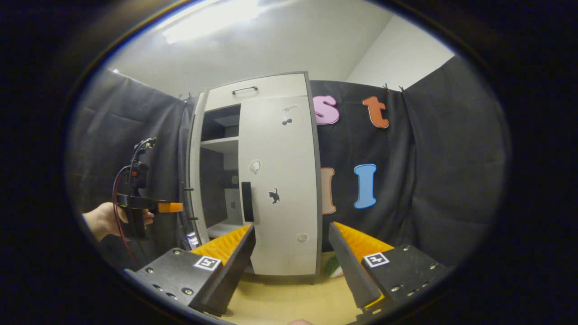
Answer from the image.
the cabinet at 257,180 depth from viewpoint - 467 millimetres
more distant: point 403,166 or point 319,224 - point 403,166
point-to-point distance the cabinet at 257,180–point 339,174 - 542 millimetres
greater camera distance (point 339,174, point 378,254) - point 339,174
real distance point 405,151 to point 403,166 - 128 millimetres
distance from camera to point 405,151 - 797 millimetres
Euclidean point 378,254–point 231,205 - 867 millimetres
